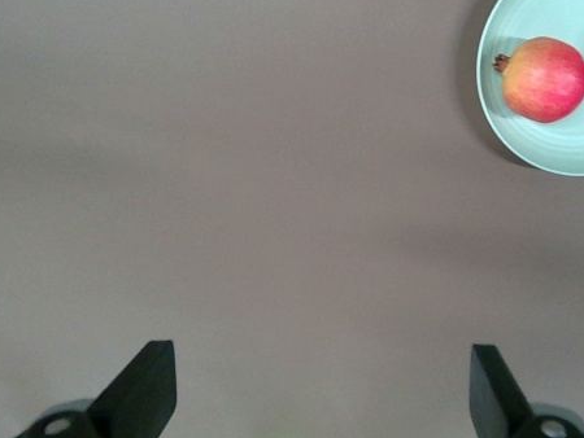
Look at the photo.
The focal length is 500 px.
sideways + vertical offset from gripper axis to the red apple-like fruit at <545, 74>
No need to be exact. Right by 17 centimeters, then up by 11 centimeters.
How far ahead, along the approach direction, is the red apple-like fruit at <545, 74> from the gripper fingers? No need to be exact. ~28 centimeters.
